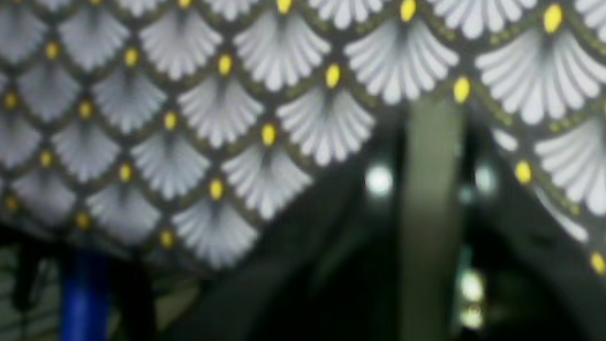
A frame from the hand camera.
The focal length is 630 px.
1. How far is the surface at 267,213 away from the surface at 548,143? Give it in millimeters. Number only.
89
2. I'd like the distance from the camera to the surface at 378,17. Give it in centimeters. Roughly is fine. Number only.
17
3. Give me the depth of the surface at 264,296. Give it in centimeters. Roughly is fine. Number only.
8
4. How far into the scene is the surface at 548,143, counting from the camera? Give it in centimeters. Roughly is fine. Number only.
15
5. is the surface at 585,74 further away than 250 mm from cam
No.
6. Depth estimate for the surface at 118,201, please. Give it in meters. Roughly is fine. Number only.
0.23
